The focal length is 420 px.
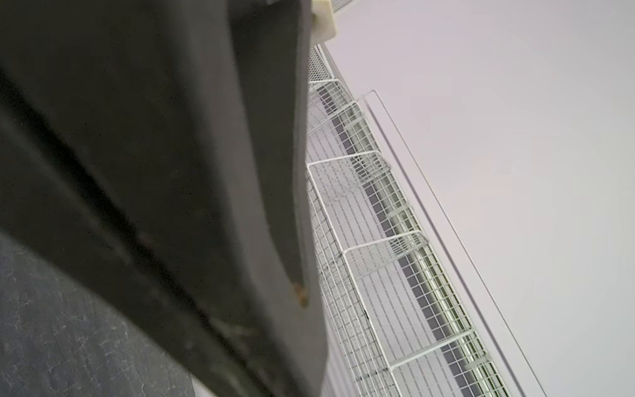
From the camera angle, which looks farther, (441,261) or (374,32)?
(374,32)

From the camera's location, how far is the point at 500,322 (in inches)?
20.92

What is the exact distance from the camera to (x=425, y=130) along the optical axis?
2.049ft

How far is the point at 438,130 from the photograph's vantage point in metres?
0.618

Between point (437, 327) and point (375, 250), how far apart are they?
0.393 feet

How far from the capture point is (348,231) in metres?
0.629

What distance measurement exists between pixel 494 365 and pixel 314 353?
508mm

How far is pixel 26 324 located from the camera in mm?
412

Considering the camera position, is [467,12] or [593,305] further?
[467,12]

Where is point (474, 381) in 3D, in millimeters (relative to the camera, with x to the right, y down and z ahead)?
(180, 199, 526)

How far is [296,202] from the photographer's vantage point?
0.075 meters

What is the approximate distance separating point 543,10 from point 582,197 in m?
0.259

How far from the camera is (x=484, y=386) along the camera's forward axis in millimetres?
517

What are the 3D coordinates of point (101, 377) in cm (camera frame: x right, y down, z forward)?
(-25.0, 19.2, 47.3)

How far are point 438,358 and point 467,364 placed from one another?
0.115 ft

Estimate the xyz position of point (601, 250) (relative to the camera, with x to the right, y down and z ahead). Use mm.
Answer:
(321, 54, 521)

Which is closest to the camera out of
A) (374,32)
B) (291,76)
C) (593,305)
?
(291,76)

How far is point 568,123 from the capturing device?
56.9cm

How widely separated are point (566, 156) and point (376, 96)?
261mm

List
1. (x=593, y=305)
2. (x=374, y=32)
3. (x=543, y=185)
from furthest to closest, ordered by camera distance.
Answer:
(x=374, y=32) → (x=543, y=185) → (x=593, y=305)

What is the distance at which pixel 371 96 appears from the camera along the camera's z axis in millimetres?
664

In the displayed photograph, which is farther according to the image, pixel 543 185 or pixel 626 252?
pixel 543 185

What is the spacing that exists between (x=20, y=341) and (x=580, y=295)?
0.603m
